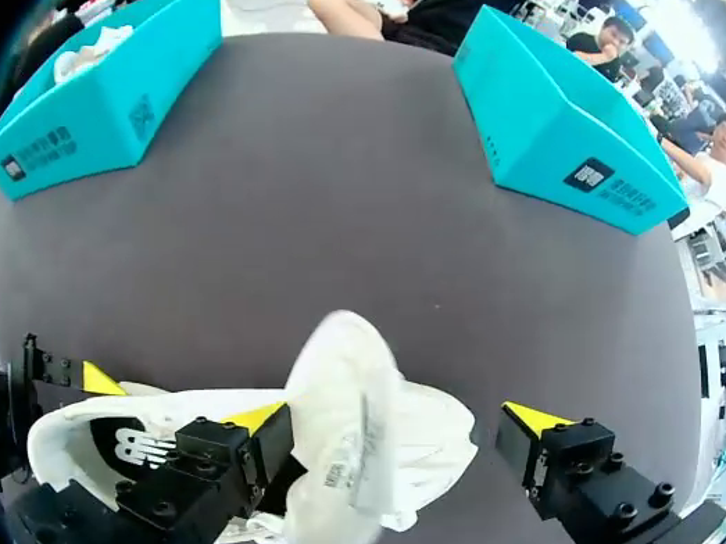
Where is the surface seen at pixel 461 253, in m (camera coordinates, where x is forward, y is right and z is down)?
(0.264, 0.092, -0.019)

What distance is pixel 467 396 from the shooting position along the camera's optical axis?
0.22 metres

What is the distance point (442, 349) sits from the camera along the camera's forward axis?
22.8 centimetres

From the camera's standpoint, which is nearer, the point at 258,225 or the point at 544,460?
the point at 544,460

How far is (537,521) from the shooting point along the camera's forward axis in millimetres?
172

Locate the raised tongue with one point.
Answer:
(342, 417)

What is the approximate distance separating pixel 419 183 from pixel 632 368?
1.250 ft

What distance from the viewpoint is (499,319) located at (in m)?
0.25

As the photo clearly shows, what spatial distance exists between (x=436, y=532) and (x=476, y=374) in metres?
0.15

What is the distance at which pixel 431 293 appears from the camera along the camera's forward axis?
244 millimetres

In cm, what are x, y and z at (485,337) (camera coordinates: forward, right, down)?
(23.8, 10.8, 5.7)

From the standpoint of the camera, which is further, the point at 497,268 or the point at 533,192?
the point at 533,192

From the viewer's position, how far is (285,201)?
0.826 feet

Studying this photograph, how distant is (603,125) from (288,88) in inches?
14.23

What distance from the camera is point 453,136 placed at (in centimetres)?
32.5

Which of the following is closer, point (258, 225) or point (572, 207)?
point (258, 225)

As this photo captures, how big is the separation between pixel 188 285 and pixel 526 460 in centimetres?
24.9

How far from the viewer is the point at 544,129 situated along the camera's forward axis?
0.22m
